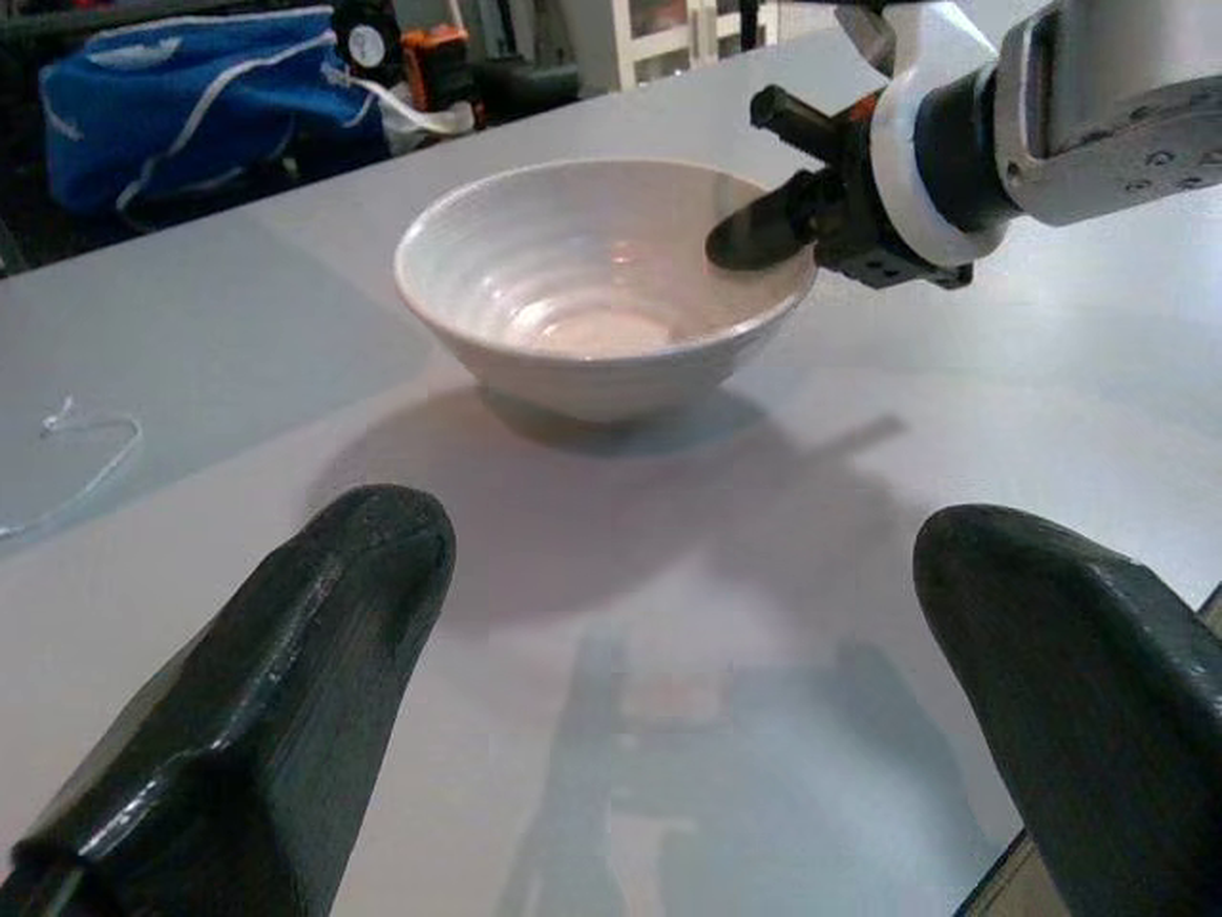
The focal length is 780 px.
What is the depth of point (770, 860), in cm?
18.9
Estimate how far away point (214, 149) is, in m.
0.710
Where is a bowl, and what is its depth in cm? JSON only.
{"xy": [562, 276], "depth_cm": 36.6}
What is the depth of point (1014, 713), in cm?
8.1
